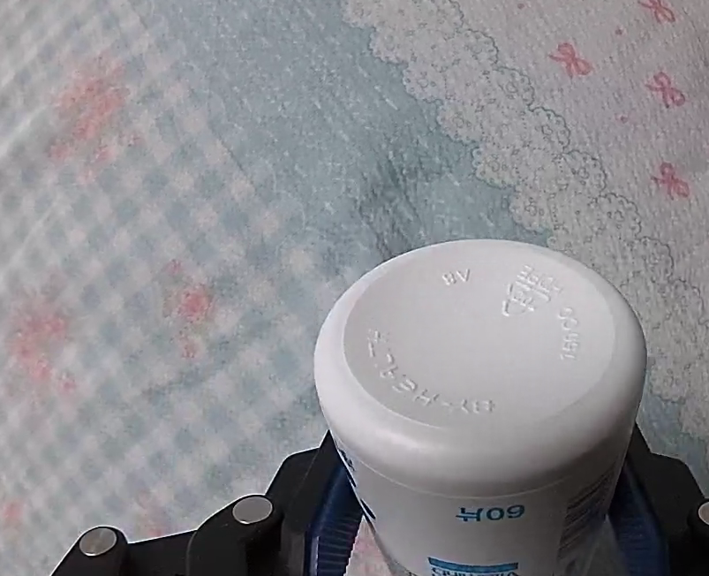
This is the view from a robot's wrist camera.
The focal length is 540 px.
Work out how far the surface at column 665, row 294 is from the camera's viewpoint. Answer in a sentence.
The depth of the surface at column 665, row 294 is 18.0 centimetres.

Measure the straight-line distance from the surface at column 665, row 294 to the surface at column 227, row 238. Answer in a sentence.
The straight-line distance between the surface at column 665, row 294 and the surface at column 227, row 238 is 16.9 centimetres.

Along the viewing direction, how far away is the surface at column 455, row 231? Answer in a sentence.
The scene depth at the surface at column 455, row 231 is 19.4 centimetres.

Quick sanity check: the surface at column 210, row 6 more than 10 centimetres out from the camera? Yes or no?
yes

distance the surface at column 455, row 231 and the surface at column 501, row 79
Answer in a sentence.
distance from the surface at column 455, row 231 to the surface at column 501, row 79 is roughly 6.1 centimetres

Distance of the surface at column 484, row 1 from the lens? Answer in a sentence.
Looking through the camera, the surface at column 484, row 1 is about 19.2 centimetres away.

